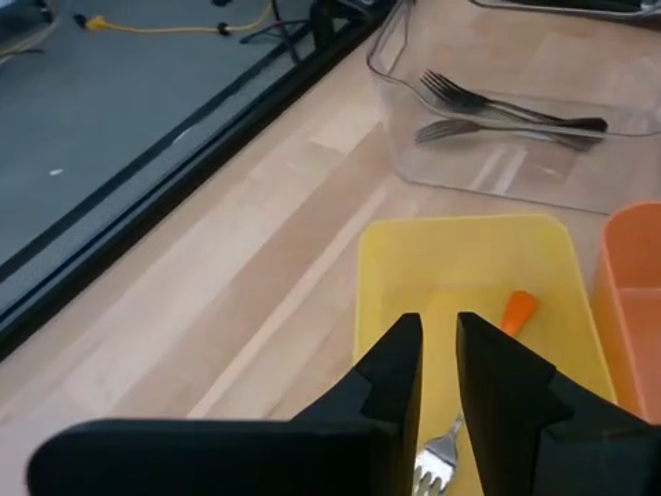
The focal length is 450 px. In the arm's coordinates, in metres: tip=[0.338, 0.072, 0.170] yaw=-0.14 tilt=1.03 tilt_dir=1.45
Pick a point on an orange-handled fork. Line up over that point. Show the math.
Orange-handled fork: at (435, 456)
Spot straight below the gripper: (427, 479)
Error right in the image ≈ 0.004 m
Error up in the image ≈ 0.012 m
Image right, in the arm's axes = (cos(yaw), sin(yaw)) = (cos(-0.14), sin(-0.14)) = (0.990, -0.140)
Image up, in the arm's axes = (-sin(yaw), cos(yaw)) = (0.140, 0.990)
Move = error right × image right + error up × image up = 0.004 × (0.990, -0.140) + 0.012 × (0.140, 0.990) = (0.006, 0.011) m
New position = tip + move = (0.338, 0.072) + (0.006, 0.011) = (0.344, 0.083) m
Length of the move = √(0.006² + 0.011²) = 0.013 m
Lined up already (within 0.02 m)? 0.013 < 0.02, so yes
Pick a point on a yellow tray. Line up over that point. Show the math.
Yellow tray: at (405, 276)
Spot straight below the gripper: (427, 479)
Error right in the image ≈ -0.009 m
Error up in the image ≈ 0.130 m
Image right, in the arm's axes = (cos(yaw), sin(yaw)) = (cos(-0.14), sin(-0.14)) = (0.990, -0.140)
Image up, in the arm's axes = (-sin(yaw), cos(yaw)) = (0.140, 0.990)
Move = error right × image right + error up × image up = -0.009 × (0.990, -0.140) + 0.130 × (0.140, 0.990) = (0.009, 0.130) m
New position = tip + move = (0.338, 0.072) + (0.009, 0.130) = (0.347, 0.202) m
Length of the move = √(0.009² + 0.130²) = 0.130 m
Lined up already (within 0.02 m)? 0.130 ≥ 0.02, so no
